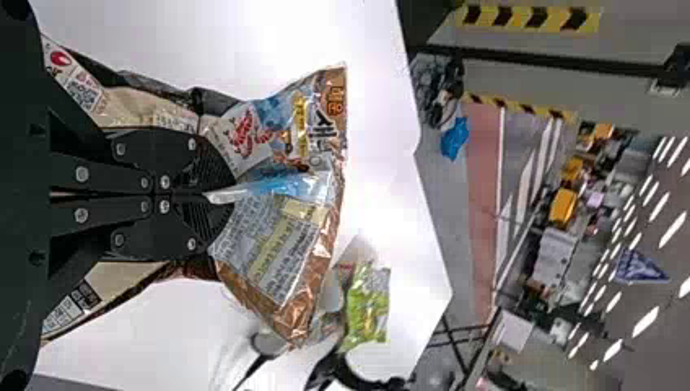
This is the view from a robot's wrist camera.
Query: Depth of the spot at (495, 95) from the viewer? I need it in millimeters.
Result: 2563 millimeters
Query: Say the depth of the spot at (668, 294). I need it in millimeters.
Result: 6106 millimeters
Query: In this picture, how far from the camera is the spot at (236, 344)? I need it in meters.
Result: 0.553 meters
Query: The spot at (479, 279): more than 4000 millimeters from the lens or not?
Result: Yes
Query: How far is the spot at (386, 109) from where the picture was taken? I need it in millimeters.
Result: 631 millimeters
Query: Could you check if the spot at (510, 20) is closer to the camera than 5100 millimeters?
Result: Yes
